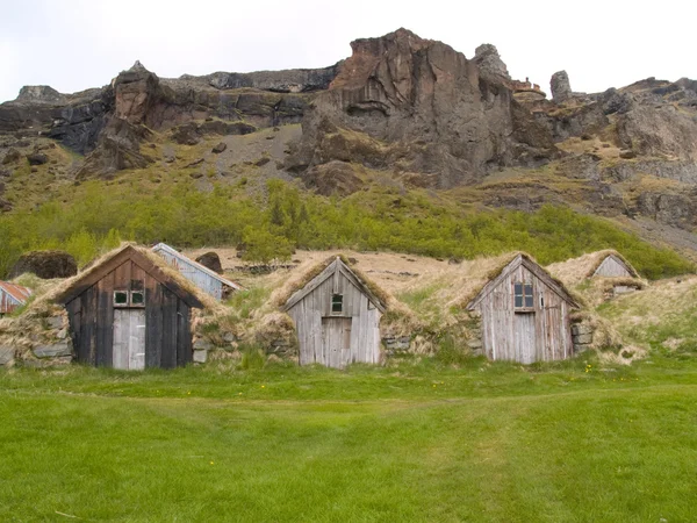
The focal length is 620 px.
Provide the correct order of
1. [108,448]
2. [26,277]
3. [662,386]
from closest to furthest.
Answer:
[108,448] → [662,386] → [26,277]

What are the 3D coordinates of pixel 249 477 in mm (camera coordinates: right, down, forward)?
(-1451, 3149, 9070)

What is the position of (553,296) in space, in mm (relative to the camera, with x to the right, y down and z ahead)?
(8273, 1430, 25047)

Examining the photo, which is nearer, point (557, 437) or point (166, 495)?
point (166, 495)

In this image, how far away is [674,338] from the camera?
25562 millimetres

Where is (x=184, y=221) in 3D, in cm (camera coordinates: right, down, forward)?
(-1998, -487, 7544)

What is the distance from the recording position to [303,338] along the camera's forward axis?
2309 centimetres

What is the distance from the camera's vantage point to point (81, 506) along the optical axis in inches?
303

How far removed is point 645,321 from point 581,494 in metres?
22.7

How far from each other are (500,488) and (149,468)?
507 centimetres

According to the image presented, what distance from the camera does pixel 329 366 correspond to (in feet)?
75.8

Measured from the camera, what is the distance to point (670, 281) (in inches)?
1395

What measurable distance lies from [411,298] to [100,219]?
6174 cm

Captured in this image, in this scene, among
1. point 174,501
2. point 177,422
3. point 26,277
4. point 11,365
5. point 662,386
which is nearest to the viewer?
point 174,501

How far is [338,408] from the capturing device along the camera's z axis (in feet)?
52.1

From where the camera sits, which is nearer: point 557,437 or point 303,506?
point 303,506

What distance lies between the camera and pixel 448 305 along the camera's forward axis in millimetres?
24312

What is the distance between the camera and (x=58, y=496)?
7.85 metres

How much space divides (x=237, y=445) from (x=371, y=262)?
58349 mm

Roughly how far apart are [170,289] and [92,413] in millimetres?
10185

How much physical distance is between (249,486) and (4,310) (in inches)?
945

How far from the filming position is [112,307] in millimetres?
21781

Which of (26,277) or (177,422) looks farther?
(26,277)
